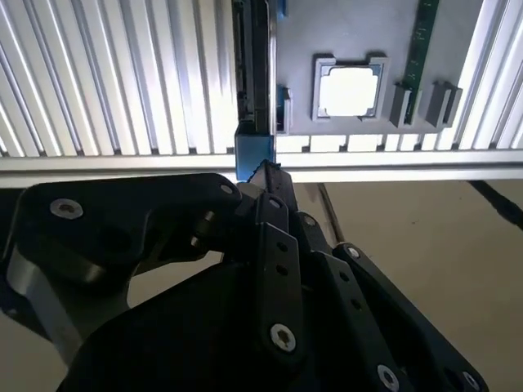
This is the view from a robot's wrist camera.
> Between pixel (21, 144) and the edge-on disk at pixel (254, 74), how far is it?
12.6 in
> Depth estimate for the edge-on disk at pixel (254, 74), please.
6.0 in
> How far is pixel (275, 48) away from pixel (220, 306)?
4.8 in
